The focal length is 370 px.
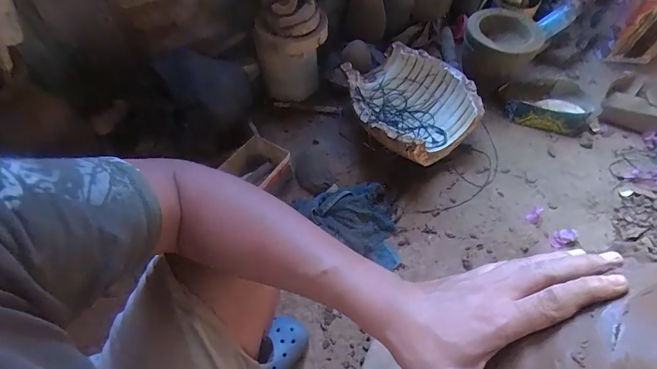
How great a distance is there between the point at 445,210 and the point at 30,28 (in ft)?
3.49

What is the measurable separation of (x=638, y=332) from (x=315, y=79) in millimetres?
1024

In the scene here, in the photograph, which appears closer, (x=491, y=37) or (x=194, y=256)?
(x=194, y=256)

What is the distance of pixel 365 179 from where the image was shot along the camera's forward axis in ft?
3.31

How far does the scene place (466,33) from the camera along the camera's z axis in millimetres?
1142

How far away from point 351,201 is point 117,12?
747 mm

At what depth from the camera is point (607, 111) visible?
3.583 feet

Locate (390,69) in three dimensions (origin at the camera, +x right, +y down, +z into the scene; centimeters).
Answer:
(18.0, -33.2, 105.5)

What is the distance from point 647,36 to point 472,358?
1.38m

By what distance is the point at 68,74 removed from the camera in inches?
35.33

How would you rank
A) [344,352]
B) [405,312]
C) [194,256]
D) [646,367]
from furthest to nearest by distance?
[344,352]
[194,256]
[405,312]
[646,367]

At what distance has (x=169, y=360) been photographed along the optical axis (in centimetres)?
39.9

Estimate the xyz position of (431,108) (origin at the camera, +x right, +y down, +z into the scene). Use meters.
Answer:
(0.299, -0.222, 1.059)

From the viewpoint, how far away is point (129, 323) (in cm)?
40.4

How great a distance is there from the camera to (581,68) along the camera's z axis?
1192 millimetres

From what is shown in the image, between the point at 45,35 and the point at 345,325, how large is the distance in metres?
0.94

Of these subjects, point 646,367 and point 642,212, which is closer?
point 646,367

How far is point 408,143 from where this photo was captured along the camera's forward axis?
858 millimetres

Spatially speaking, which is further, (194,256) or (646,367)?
(194,256)

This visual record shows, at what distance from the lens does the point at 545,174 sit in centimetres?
99.3

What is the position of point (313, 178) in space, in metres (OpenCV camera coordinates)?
(-0.042, -0.016, 1.005)

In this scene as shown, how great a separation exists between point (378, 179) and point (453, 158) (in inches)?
8.44

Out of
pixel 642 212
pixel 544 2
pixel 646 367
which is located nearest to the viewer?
pixel 646 367
